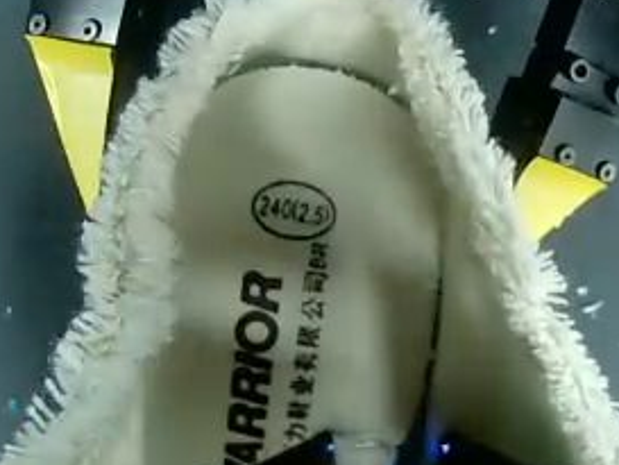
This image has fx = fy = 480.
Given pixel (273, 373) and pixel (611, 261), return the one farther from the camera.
Pixel (611, 261)
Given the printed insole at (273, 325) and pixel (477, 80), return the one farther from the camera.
Pixel (477, 80)
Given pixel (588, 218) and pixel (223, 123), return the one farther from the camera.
Pixel (588, 218)
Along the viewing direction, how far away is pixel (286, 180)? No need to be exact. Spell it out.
Eleven centimetres
